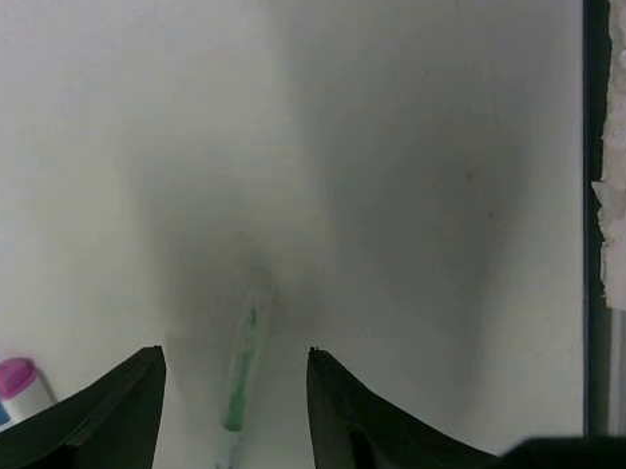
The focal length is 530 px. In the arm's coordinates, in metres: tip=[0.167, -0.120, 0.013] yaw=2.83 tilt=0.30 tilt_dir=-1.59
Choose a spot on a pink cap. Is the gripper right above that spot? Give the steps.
Pink cap: at (16, 374)
Spot straight below the gripper: (235, 337)
Gap right in the image ≈ -0.069 m
Gap up in the image ≈ -0.013 m
Image right, in the arm's axes = (cos(yaw), sin(yaw)) = (cos(2.83), sin(2.83)) = (-0.952, 0.307)
Image up, in the arm's axes = (-sin(yaw), cos(yaw)) = (-0.307, -0.952)
Move = gap right × image right + gap up × image up = -0.069 × (-0.952, 0.307) + (-0.013) × (-0.307, -0.952) = (0.070, -0.009) m
New position = tip + move = (0.167, -0.120) + (0.070, -0.009) = (0.237, -0.129) m
Length of the move = √(0.070² + (-0.009)²) = 0.071 m
Lined up (within 0.02 m)? 0.071 ≥ 0.02, so no
